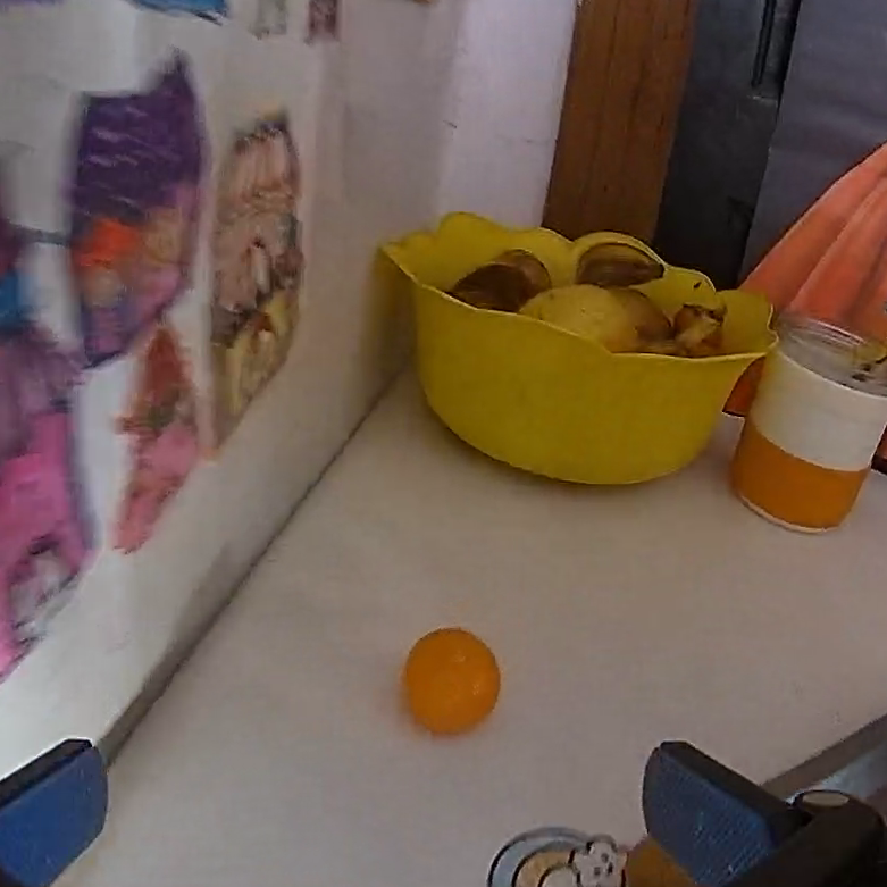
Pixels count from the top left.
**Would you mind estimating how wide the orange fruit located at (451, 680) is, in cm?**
roughly 3.4cm

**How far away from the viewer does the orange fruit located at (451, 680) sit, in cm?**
roughly 27.1cm

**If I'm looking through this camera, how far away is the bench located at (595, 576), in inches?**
roughly 14.6in

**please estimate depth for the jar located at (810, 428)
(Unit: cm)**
roughly 39.7cm

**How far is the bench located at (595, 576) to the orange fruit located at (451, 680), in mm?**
roughly 127mm

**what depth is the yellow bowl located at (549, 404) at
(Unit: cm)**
roughly 38.3cm

